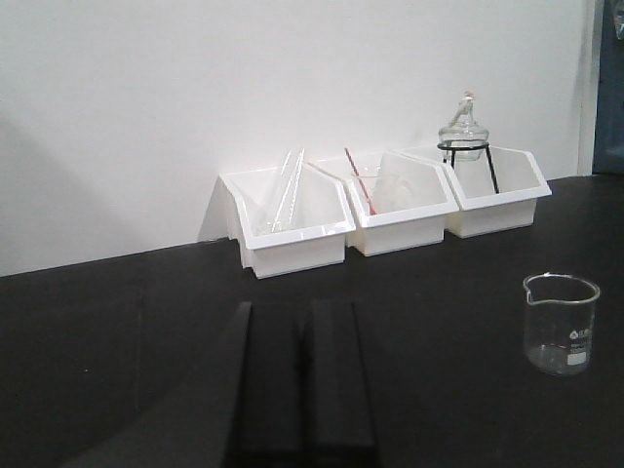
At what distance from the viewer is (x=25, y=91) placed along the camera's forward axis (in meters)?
0.698

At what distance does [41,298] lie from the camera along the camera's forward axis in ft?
2.128

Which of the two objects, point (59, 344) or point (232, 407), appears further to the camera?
point (59, 344)

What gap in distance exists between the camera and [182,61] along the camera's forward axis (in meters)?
0.750

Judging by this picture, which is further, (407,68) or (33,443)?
(407,68)

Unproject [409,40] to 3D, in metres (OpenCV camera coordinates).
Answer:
(0.189, -0.303, 0.851)

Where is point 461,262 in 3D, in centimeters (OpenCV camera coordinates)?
(21.5, 6.7, 64.8)

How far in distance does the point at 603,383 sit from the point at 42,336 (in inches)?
22.05

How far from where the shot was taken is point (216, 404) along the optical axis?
0.077 metres

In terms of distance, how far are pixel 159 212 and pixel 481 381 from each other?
1.857 ft

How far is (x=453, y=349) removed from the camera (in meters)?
0.456

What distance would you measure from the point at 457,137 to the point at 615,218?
10.86 inches

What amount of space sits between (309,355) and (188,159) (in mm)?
730

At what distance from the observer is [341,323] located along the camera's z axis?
10.2cm

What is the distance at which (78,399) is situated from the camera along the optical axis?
17.02 inches

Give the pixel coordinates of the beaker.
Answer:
(560, 324)

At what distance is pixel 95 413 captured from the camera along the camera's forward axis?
411mm

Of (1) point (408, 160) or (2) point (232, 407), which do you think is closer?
(2) point (232, 407)

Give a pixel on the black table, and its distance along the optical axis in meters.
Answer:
(116, 322), 0.569 meters
